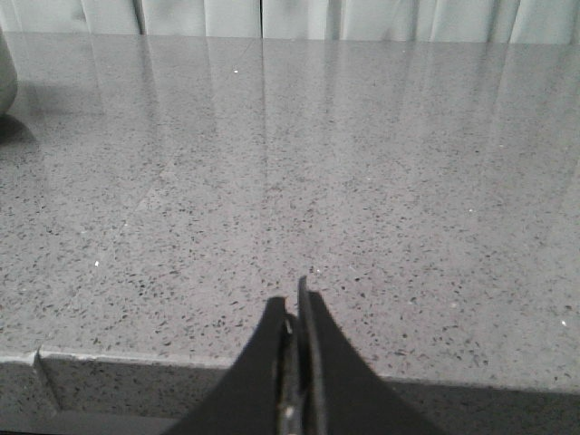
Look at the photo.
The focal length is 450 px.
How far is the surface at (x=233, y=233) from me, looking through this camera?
26.0 cm.
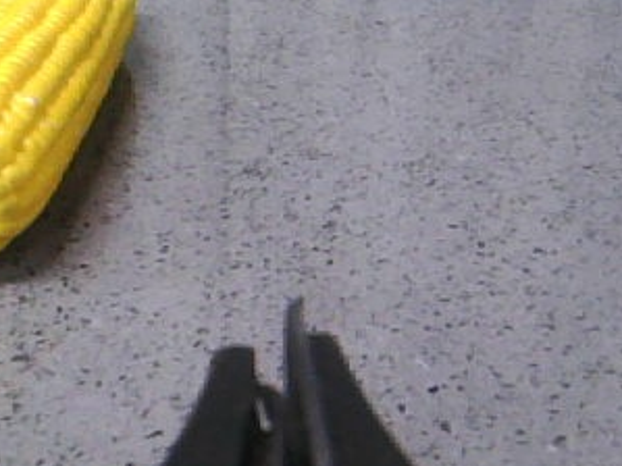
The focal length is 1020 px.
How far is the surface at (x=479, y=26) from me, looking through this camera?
42.2 cm.
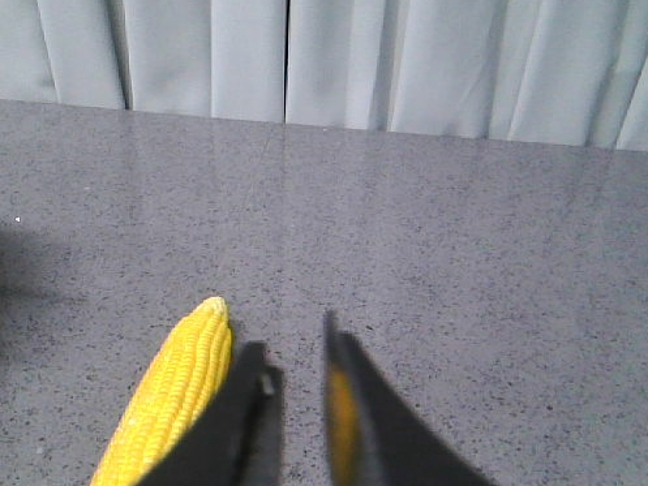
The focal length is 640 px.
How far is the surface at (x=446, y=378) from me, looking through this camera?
43.8 cm.
